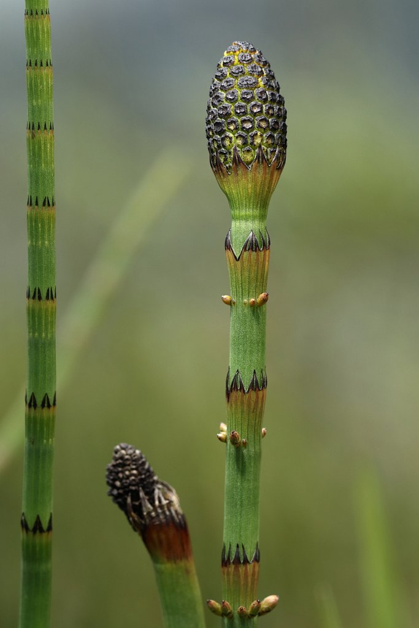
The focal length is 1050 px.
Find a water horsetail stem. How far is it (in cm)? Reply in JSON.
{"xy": [245, 252], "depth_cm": 14.5}
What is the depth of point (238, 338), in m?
0.145
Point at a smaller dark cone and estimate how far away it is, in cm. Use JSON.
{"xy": [140, 490], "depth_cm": 15.8}
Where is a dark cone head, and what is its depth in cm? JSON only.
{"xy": [245, 109], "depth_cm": 14.3}
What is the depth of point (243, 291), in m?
0.145
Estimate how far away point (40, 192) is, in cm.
15.7
